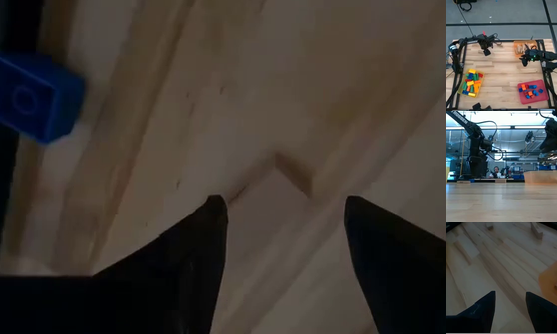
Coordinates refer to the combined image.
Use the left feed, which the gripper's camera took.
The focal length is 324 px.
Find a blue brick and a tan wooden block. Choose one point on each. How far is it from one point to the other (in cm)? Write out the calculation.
Blue brick: at (35, 95), depth: about 14.6 cm
Tan wooden block: at (275, 189), depth: about 16.8 cm
Offset across the image: about 11.9 cm
Depth offset = 16.8 - 14.6 = 2.2 cm
Total distance = sqrt(offset across the image^2 + depth offset^2) = sqrt(11.9^2 + 2.2^2) = 12.1 cm
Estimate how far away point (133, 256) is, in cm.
6.5
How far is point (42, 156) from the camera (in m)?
0.18
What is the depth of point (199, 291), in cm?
7.1
